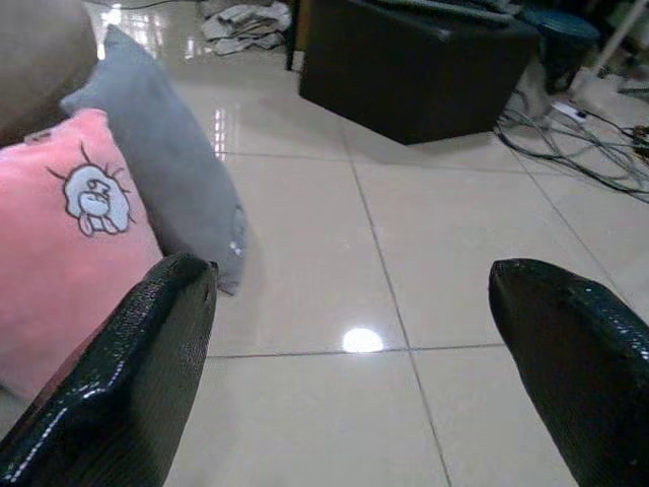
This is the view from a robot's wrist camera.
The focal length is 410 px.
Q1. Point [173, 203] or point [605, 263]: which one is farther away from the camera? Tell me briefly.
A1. Out of point [173, 203] and point [605, 263], the one further from the camera is point [605, 263].

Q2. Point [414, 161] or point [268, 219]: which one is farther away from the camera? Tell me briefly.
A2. Out of point [414, 161] and point [268, 219], the one further from the camera is point [414, 161].

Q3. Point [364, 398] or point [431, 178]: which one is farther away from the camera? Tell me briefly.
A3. Out of point [364, 398] and point [431, 178], the one further from the camera is point [431, 178].

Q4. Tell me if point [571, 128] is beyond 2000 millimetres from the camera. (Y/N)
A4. N

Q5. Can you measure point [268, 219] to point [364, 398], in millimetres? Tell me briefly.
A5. Point [364, 398] lies at a distance from point [268, 219] of about 395 millimetres.

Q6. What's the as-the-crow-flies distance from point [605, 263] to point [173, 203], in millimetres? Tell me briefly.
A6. The vector from point [605, 263] to point [173, 203] has a length of 902 millimetres.

